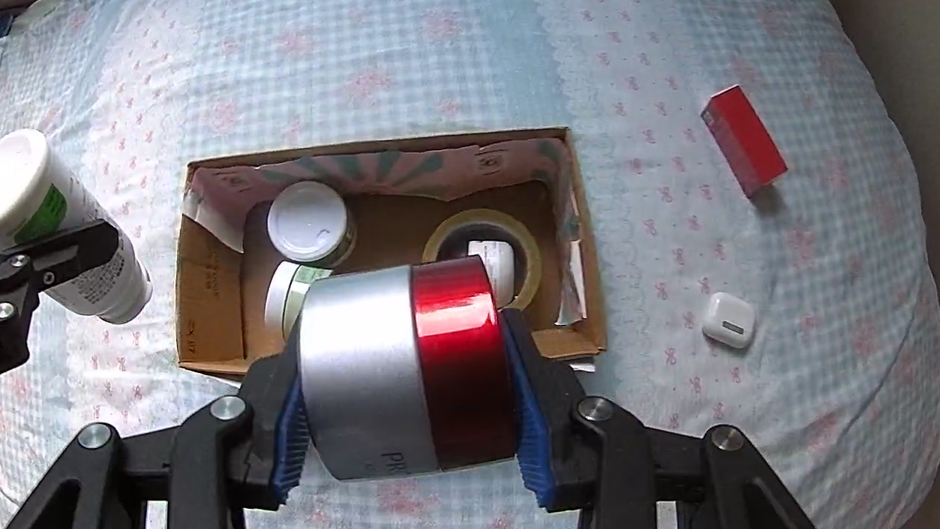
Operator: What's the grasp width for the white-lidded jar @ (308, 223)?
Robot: Approximately 7.5 cm.
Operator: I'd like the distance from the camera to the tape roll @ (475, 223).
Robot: Approximately 36.5 cm.
